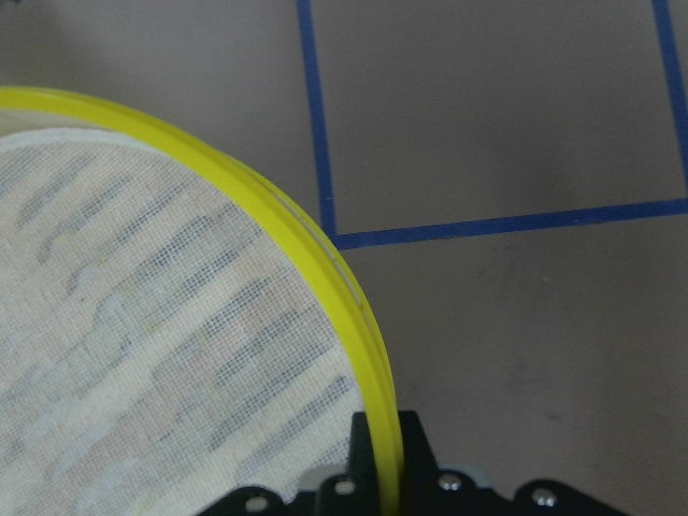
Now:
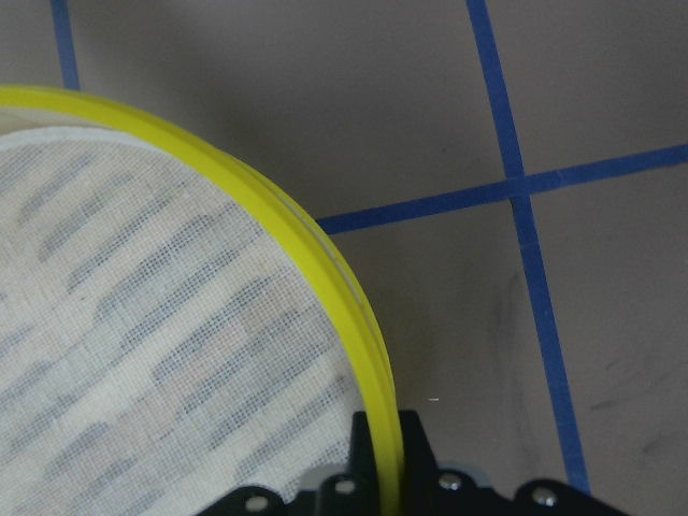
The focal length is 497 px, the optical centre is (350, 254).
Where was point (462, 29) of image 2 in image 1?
[304, 114]
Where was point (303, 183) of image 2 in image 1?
hidden
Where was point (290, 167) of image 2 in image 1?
hidden
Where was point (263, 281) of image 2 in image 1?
moved
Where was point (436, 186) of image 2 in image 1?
hidden
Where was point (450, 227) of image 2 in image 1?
hidden
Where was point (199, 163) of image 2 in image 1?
moved
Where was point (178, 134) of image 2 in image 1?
moved
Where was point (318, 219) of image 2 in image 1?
hidden
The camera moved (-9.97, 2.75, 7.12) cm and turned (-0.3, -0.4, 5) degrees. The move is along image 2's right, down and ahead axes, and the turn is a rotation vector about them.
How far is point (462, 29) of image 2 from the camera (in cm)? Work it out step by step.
Match in image 1: (304, 114)
Lens distortion: small
Corrected for the turn = (304, 114) rotated by (0.3, 0.4, -5) degrees = (295, 116)
Disparity in x = 295 − 462 = -167 px
Pixels from centre = 295 − 350 = -55 px
Depth = (focal length × move right − pixels from centre × move ahead) / disparity = (497 × (-9.97) − (-55) × 7.12) / (-167) = (-4955.09 − (-391.6)) / (-167) = -4563.49 / (-167) = 27.3 cm
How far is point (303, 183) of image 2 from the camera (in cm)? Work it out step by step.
Match in image 1: hidden, so can't triangulate
Depth by eye ≈ 27.8 cm
